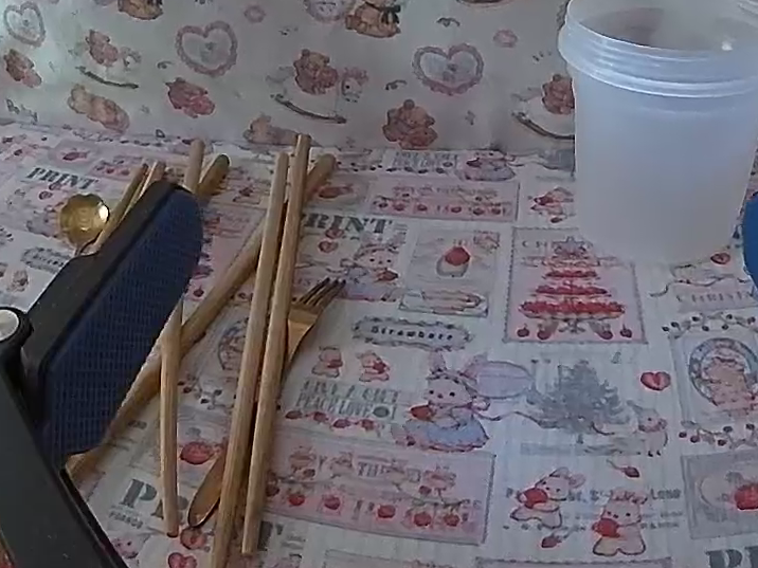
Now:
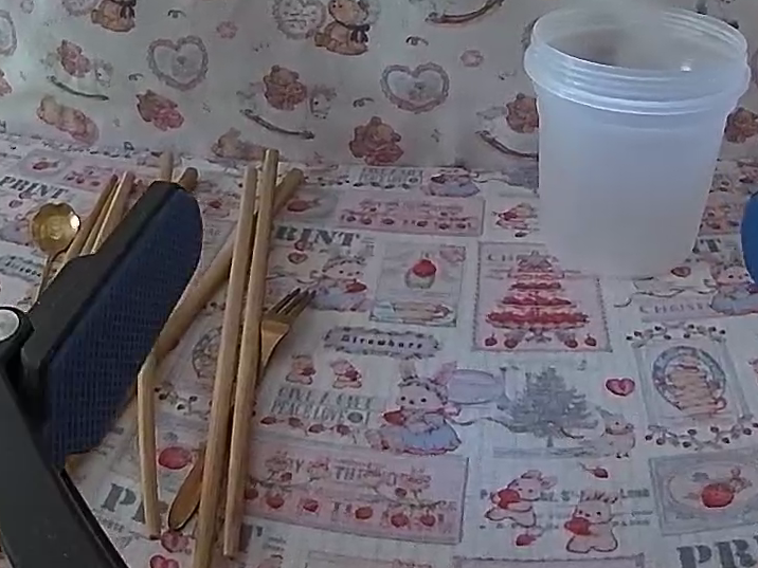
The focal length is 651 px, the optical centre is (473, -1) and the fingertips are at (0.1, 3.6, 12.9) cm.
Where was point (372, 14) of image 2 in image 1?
out of view
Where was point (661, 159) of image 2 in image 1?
[697, 142]
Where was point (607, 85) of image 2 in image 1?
[642, 66]
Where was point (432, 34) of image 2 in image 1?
[464, 14]
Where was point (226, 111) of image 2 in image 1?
[256, 97]
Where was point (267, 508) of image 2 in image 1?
[288, 506]
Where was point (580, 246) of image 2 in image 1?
[615, 233]
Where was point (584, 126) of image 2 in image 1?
[619, 109]
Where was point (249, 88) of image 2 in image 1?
[279, 73]
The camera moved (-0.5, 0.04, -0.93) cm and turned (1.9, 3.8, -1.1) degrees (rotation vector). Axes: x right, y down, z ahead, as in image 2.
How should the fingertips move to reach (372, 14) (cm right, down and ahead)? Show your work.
Same point in image 1: out of view, so can't triangulate
Depth ≈ 33.6 cm
Right of the camera = (x - centre x) · depth / focal length = (372 - 473) · 33.6 / 651 = -5.2 cm
Down from the camera = (y - centre y) · depth / focal length = (14 - (-1)) · 33.6 / 651 = 0.8 cm
From the fingertips = (right, down, depth) - fingertips = (-5.2, 0.8, 33.6) - (0.1, 3.6, 12.9) = (-5.3, -2.8, 20.7) cm
Would closing now pinch that exact spot? no
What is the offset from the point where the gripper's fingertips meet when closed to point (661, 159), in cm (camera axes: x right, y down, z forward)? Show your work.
Same point in image 1: (697, 142)
Lens distortion: too large to triangulate
Depth ≈ 24.4 cm
Right of the camera ≈ 7.4 cm
Down from the camera ≈ 6.3 cm
From the fingertips = (right, down, depth) - fingertips = (7.4, 6.3, 24.4) - (0.1, 3.6, 12.9) = (7.3, 2.7, 11.5) cm
Would closing now pinch that exact spot? no
